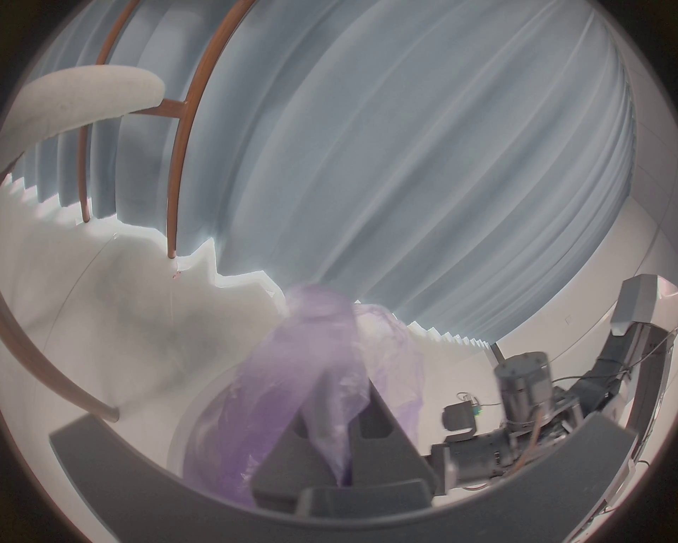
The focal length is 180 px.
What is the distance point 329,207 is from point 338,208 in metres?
0.02

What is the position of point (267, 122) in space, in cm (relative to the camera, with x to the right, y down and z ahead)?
(-13.1, -27.5, 26.3)

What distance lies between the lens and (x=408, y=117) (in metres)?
0.26

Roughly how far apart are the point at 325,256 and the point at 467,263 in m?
0.57

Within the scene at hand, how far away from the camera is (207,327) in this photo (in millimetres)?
370

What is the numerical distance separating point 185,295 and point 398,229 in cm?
57.1

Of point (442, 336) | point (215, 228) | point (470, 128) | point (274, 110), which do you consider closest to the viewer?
point (274, 110)

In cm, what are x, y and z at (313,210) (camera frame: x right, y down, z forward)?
(-5.9, -14.2, 40.6)

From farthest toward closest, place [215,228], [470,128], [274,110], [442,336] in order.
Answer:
[442,336] → [215,228] → [470,128] → [274,110]

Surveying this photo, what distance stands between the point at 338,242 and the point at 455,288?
57.1 centimetres

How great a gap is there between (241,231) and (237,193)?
8.6cm

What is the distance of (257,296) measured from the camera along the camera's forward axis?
0.52m

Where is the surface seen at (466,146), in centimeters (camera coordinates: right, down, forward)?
(29.6, -29.3, 31.6)

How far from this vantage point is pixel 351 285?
0.56 metres

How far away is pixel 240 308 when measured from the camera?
0.46 metres

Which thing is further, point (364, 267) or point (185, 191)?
point (364, 267)

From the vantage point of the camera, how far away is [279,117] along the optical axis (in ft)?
0.76

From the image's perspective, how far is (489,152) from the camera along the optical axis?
0.29m

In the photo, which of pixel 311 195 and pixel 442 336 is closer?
pixel 311 195

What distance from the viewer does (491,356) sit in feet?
4.96

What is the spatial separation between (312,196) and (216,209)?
0.28 m

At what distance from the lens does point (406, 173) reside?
1.327 ft

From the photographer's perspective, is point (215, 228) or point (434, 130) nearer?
point (434, 130)
